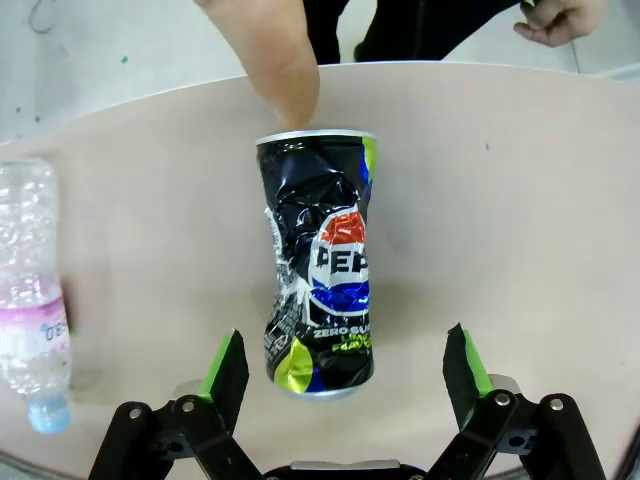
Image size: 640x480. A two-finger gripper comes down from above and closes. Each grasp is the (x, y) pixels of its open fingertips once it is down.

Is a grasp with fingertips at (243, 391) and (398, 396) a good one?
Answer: No

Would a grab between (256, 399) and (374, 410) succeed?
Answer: No

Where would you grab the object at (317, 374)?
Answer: [[256, 260], [386, 259]]

